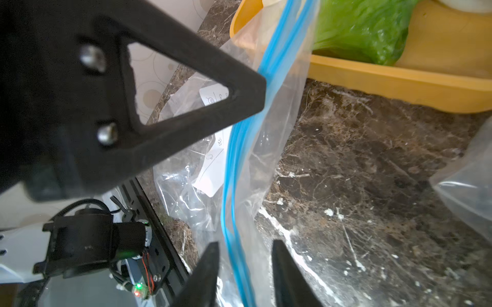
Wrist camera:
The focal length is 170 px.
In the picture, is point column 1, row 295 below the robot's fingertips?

yes

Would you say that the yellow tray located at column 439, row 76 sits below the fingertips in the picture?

no

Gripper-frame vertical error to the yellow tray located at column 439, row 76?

up: 0.078 metres

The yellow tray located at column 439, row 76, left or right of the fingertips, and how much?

right: 0.153 metres

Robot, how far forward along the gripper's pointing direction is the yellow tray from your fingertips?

0.085 metres

